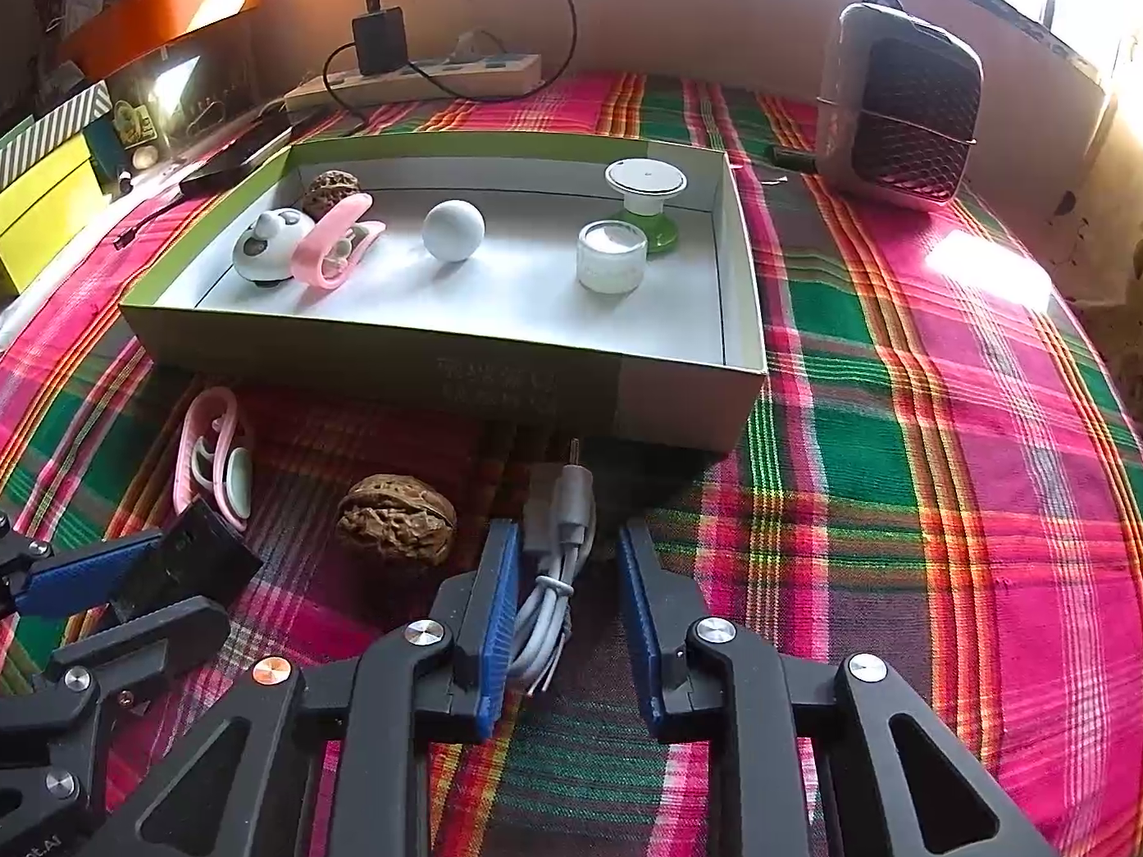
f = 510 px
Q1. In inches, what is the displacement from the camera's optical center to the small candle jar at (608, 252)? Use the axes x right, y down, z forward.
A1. [0.7, -2.3, 7.1]

